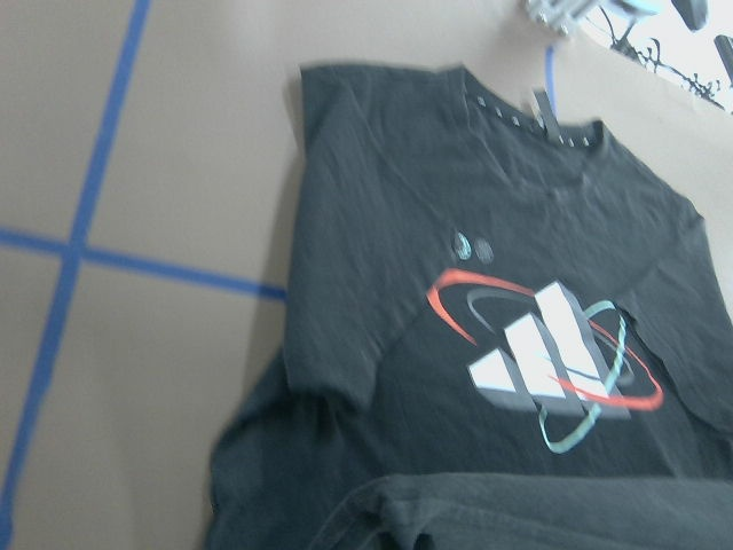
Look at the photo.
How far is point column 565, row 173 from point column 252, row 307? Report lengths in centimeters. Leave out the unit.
35.7
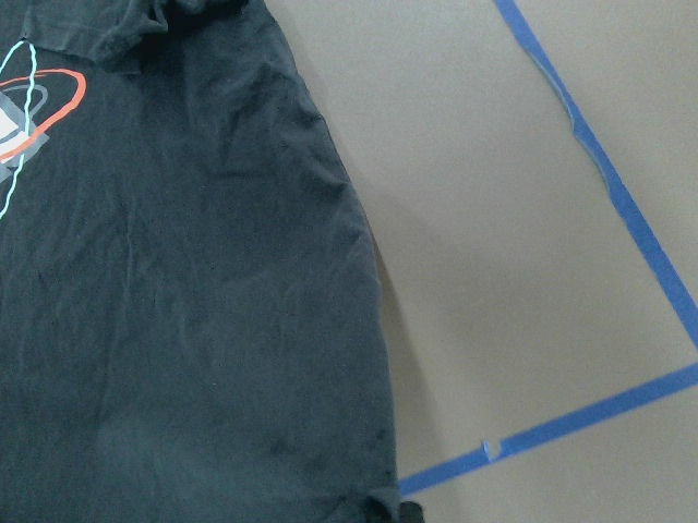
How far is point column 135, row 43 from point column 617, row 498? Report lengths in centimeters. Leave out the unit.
43.3
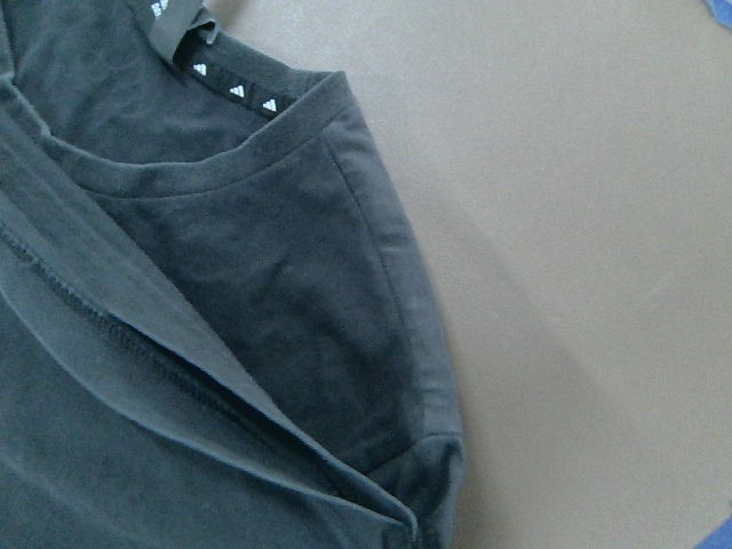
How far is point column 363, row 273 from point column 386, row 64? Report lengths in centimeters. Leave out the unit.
9.1
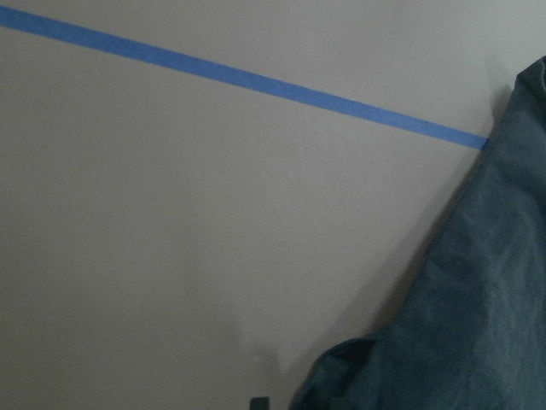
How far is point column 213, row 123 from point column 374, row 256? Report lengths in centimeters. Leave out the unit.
10.8
